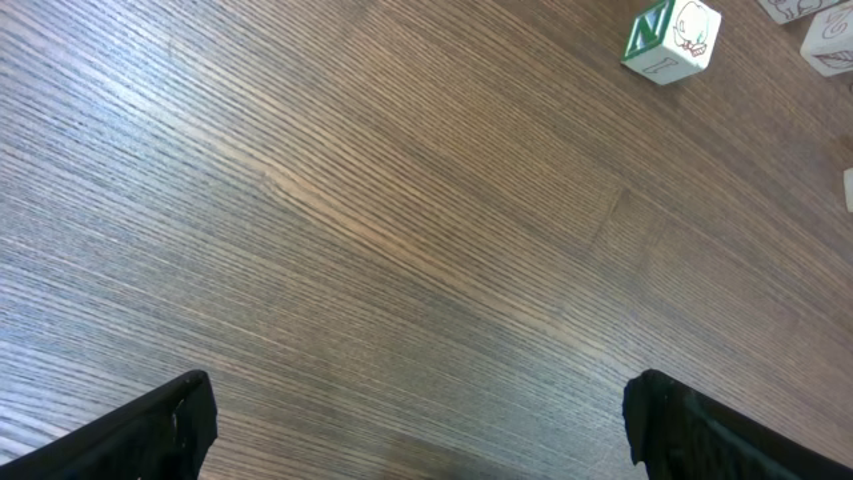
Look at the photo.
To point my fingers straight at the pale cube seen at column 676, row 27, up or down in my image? up
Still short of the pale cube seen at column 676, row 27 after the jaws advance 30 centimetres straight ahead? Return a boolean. false
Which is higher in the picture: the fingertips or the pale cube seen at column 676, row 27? the pale cube seen at column 676, row 27
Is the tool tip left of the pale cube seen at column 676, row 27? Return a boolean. true
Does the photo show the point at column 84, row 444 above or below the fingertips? below
